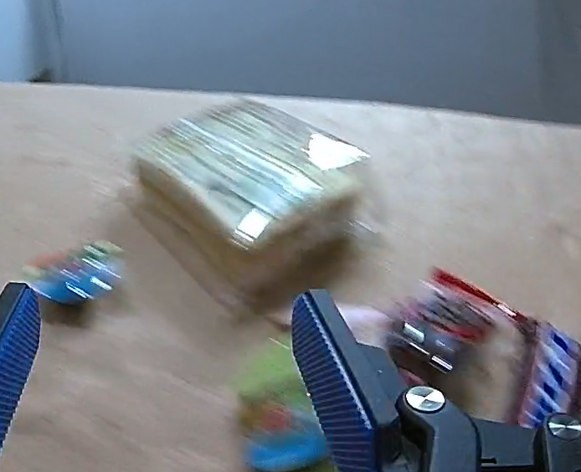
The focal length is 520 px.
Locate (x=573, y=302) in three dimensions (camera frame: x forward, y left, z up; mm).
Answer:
(225, -140, -36)

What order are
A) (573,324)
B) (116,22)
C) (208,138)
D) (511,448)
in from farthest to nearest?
1. (116,22)
2. (208,138)
3. (573,324)
4. (511,448)

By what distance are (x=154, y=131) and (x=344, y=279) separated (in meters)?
0.181

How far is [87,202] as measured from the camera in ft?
0.869

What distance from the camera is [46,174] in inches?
11.21

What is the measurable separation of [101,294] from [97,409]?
0.062 meters

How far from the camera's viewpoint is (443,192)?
0.976 ft

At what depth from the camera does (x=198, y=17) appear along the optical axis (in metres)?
0.740

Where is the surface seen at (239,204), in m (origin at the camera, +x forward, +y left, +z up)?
(0.223, 0.022, 0.014)

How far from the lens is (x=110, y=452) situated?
0.498 feet

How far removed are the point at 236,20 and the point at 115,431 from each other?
0.703 m

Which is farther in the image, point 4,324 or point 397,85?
point 397,85

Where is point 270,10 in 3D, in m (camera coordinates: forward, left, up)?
(0.728, 0.019, 0.337)

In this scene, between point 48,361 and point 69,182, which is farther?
point 69,182

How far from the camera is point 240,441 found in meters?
0.162

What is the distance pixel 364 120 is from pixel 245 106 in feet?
0.374

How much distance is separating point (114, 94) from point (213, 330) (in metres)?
0.261

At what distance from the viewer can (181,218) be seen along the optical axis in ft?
0.802

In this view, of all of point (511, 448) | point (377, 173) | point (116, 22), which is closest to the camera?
point (511, 448)

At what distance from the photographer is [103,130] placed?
1.104 ft

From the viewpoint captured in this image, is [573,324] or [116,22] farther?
[116,22]

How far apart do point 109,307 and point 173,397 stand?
0.055 meters

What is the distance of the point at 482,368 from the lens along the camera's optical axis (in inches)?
7.60
